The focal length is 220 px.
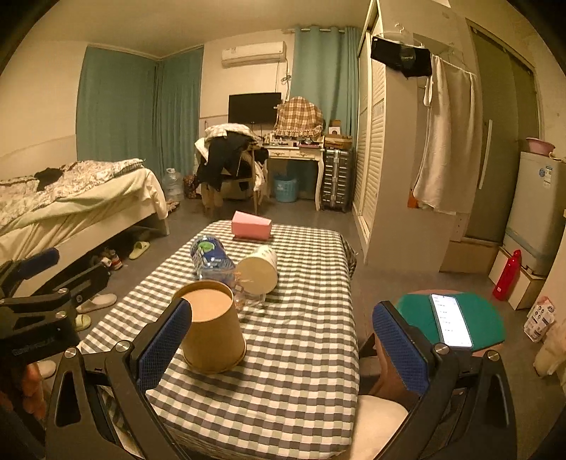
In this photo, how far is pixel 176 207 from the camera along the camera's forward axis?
242.2cm

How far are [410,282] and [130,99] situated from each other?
399.6cm

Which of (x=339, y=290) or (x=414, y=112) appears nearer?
(x=339, y=290)

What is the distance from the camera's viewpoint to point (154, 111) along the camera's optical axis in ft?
8.977

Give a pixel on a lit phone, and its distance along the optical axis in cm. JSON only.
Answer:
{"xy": [451, 320], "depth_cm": 31.5}

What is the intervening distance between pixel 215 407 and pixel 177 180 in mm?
2917

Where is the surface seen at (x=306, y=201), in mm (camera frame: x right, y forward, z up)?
(295, 2723, 449)

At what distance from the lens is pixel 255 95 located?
2.390 m

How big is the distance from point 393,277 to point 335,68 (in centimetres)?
247.3

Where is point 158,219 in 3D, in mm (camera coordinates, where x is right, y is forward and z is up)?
(-1060, 1640, 155)

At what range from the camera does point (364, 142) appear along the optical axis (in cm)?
188.0

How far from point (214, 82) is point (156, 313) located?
3.302 metres

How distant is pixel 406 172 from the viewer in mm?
1087

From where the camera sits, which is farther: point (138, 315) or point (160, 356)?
point (138, 315)

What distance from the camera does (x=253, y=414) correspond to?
0.169 meters

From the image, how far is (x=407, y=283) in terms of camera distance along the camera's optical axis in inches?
47.43

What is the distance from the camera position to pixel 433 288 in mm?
1129

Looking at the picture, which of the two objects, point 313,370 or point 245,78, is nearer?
point 313,370
